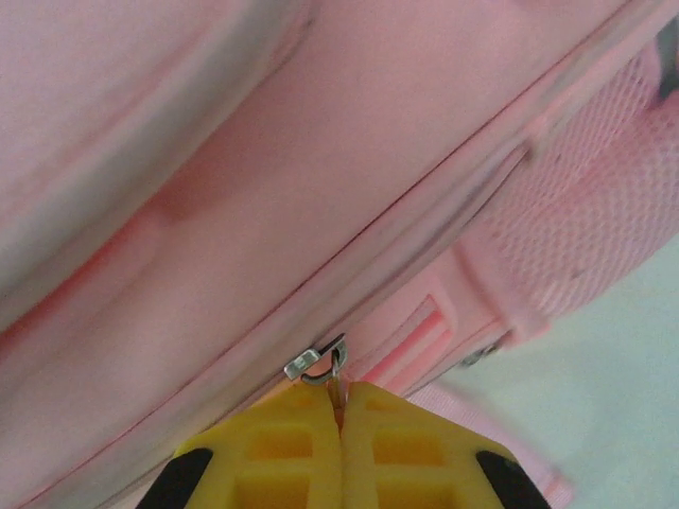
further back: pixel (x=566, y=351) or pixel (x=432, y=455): pixel (x=566, y=351)
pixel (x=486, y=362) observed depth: 16.5 centimetres
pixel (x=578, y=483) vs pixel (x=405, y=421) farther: pixel (x=578, y=483)
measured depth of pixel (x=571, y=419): 17.3 centimetres
